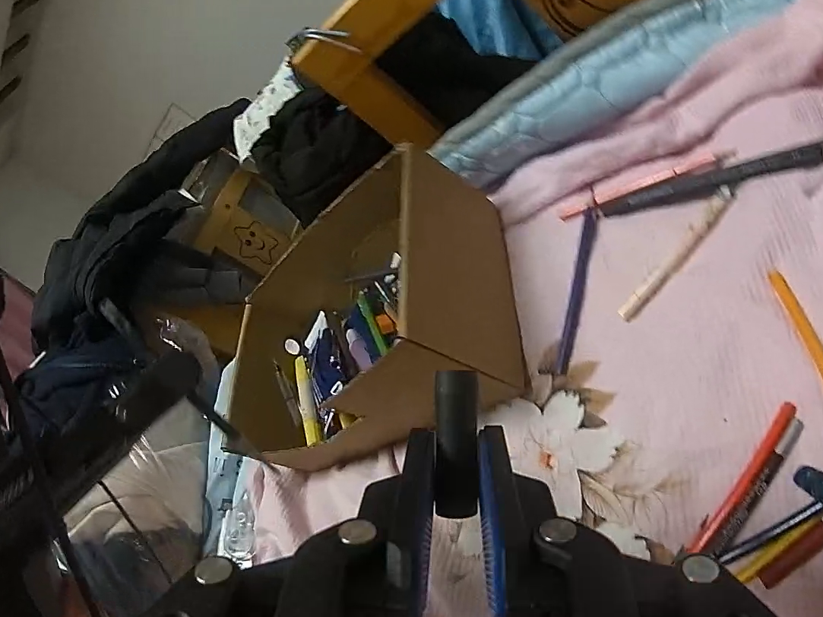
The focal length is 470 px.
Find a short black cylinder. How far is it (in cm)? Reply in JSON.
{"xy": [455, 419], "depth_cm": 11.6}
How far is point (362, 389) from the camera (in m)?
0.280
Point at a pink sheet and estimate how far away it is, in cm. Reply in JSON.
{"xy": [804, 612], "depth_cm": 13.0}
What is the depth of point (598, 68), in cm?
30.6
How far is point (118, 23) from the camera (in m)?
1.563
